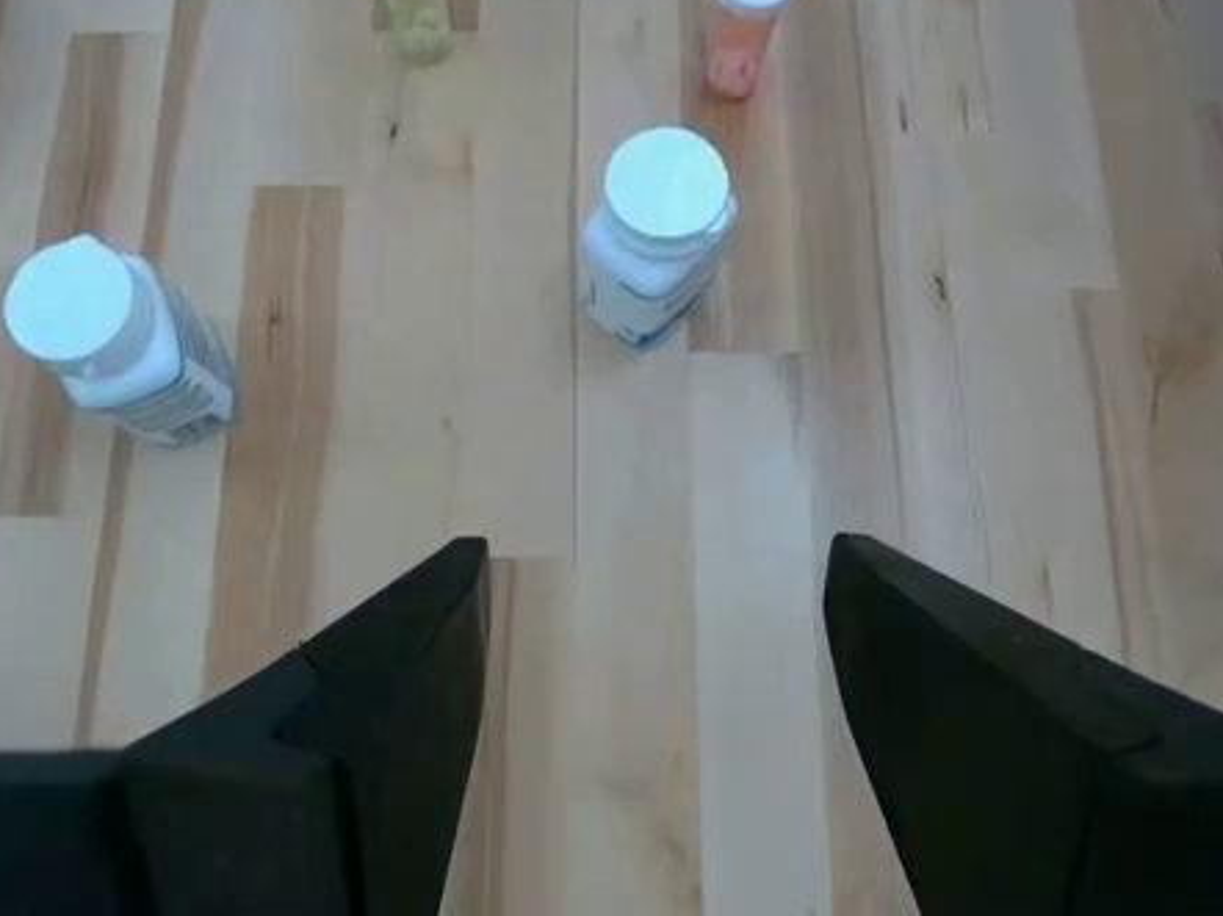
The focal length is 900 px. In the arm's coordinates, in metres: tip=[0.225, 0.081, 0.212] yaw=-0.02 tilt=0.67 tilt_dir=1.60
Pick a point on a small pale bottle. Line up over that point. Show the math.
Small pale bottle: at (410, 15)
Where the gripper would land: (638, 665)
Error right in the image ≈ -0.087 m
Error up in the image ≈ 0.248 m
Image right, in the arm's axes = (cos(yaw), sin(yaw)) = (cos(-0.02), sin(-0.02)) = (1.000, -0.020)
Image up, in the arm's axes = (-sin(yaw), cos(yaw)) = (0.020, 1.000)
Move = error right × image right + error up × image up = -0.087 × (1.000, -0.020) + 0.248 × (0.020, 1.000) = (-0.082, 0.250) m
New position = tip + move = (0.225, 0.081) + (-0.082, 0.250) = (0.143, 0.331) m
Length of the move = √((-0.082)² + 0.250²) = 0.263 m
Lined up before moving (within 0.02 m)? 0.263 ≥ 0.02, so no
